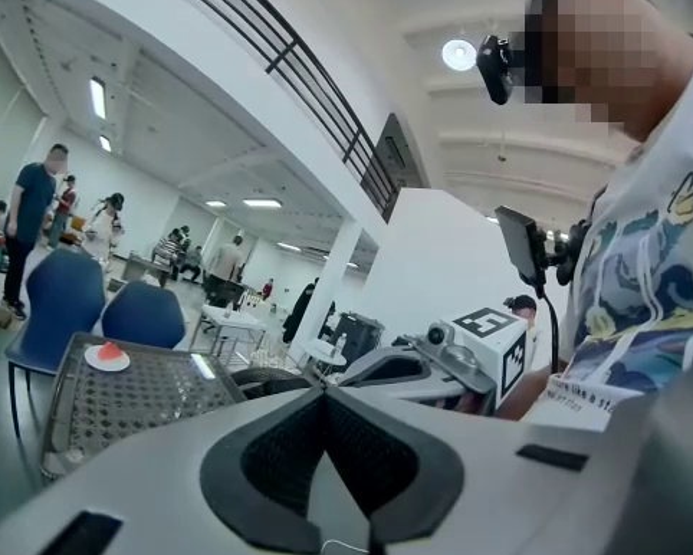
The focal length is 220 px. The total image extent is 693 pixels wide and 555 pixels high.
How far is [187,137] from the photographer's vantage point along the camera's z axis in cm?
232.1

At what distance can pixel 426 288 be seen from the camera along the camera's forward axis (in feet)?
10.27

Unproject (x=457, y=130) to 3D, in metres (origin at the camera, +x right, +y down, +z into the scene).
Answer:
(2.606, -3.326, 4.192)

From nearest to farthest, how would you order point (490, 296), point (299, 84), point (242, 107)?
1. point (242, 107)
2. point (299, 84)
3. point (490, 296)

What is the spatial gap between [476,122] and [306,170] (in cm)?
421.7

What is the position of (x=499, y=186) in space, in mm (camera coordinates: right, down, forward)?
(4073, -2378, 4963)

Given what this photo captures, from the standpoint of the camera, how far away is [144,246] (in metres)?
4.02

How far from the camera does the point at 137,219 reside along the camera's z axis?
3.75m

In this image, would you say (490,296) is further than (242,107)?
Yes

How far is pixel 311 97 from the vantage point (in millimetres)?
2000

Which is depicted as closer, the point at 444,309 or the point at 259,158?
the point at 259,158

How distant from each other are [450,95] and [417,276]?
3789 mm

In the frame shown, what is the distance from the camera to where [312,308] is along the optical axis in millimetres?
2936

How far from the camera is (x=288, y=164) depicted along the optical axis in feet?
8.30

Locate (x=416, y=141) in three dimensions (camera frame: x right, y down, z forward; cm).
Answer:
(142.6, -267.2, 385.6)

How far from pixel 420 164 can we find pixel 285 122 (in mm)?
3657

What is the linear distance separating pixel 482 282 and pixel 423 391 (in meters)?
3.25

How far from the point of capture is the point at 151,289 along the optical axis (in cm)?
83.6

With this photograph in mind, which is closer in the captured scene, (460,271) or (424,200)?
(460,271)

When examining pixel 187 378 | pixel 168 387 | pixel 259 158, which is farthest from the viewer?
pixel 259 158

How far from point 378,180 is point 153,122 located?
3.71 metres

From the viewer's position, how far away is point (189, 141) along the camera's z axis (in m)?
2.44

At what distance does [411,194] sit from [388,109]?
1.58 meters
